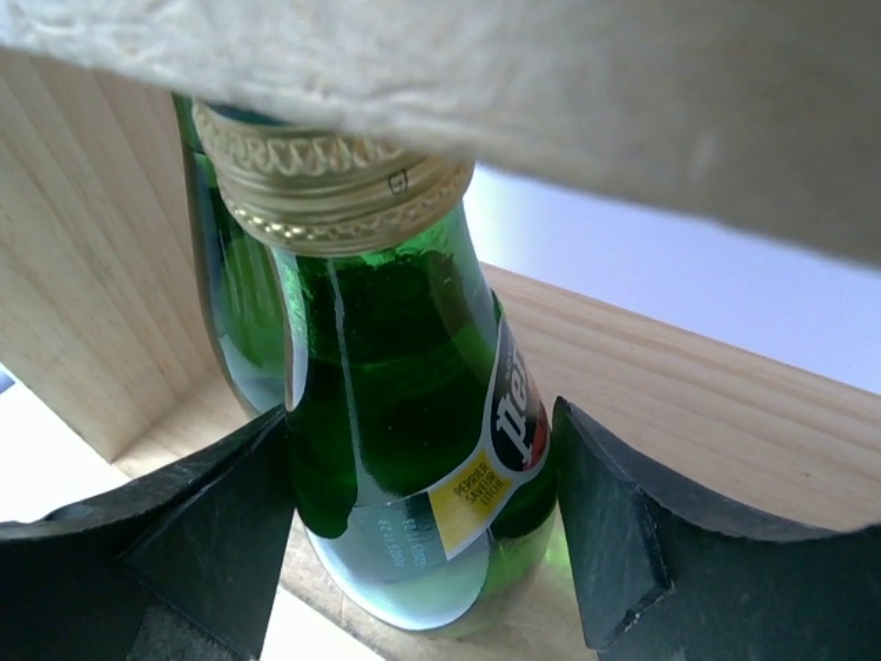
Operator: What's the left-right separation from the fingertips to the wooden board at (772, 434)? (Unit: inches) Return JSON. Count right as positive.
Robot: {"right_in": 5.4}
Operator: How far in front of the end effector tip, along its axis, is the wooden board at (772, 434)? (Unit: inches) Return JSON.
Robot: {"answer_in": 1.1}
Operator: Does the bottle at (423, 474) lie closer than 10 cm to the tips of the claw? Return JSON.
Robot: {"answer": true}
